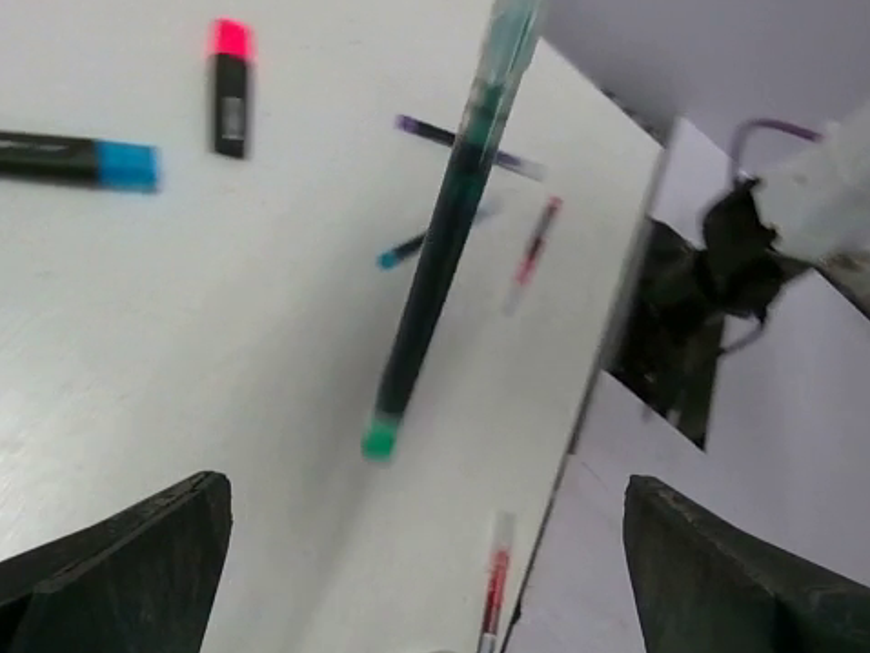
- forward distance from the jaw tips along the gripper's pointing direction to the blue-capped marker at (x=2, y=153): 26.8 centimetres
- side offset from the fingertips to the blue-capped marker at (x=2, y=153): 23.9 centimetres left
